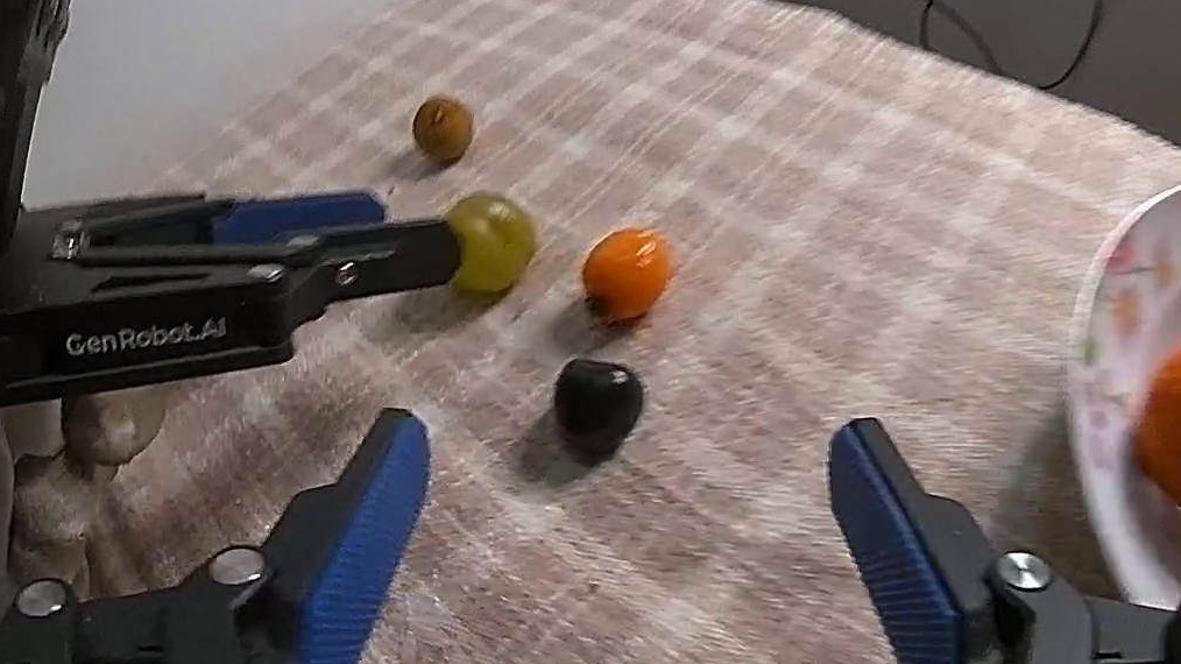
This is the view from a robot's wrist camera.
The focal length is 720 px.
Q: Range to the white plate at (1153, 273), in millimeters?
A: 158 millimeters
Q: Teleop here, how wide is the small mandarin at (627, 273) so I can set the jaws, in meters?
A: 0.027 meters
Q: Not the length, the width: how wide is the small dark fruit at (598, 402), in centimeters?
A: 2.2 centimeters
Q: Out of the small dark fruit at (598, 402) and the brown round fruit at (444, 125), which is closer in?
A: The small dark fruit
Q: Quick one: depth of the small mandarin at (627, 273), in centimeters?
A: 20.5 centimeters
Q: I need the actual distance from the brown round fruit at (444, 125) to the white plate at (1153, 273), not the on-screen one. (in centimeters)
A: 25.3 centimeters
